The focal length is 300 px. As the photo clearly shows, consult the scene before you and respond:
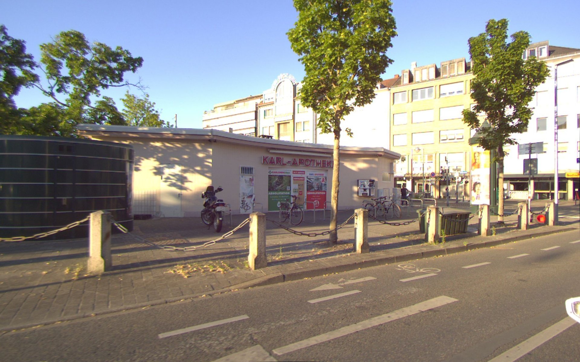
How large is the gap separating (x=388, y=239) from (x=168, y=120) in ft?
118

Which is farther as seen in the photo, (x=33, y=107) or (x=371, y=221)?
(x=33, y=107)

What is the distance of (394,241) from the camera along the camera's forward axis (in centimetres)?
824

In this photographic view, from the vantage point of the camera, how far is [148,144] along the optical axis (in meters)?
13.8

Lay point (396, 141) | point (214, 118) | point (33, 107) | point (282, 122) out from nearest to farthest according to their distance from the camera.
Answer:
point (33, 107)
point (396, 141)
point (282, 122)
point (214, 118)

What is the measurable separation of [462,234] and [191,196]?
1130 centimetres

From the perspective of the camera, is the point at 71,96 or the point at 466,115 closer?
the point at 466,115

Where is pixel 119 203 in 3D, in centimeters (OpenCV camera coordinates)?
(-528, 61, 912)

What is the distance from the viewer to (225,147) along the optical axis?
15.0 meters

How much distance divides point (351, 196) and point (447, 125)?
1169 inches

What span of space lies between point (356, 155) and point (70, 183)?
1578cm

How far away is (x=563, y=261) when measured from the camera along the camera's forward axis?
640 cm

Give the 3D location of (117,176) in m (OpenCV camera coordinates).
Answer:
(-5.32, -0.21, 9.07)

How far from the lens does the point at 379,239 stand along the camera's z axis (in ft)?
28.2

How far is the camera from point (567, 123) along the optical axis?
114ft

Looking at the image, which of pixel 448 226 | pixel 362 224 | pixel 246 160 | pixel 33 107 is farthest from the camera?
pixel 33 107

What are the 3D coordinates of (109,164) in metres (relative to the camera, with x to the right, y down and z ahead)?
(-5.42, -0.54, 8.83)

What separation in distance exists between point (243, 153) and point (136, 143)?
5.01 metres

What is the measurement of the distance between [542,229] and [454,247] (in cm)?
594

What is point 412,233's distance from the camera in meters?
9.53

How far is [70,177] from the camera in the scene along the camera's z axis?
26.4 ft

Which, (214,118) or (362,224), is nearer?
(362,224)

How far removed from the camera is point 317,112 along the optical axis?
768 cm
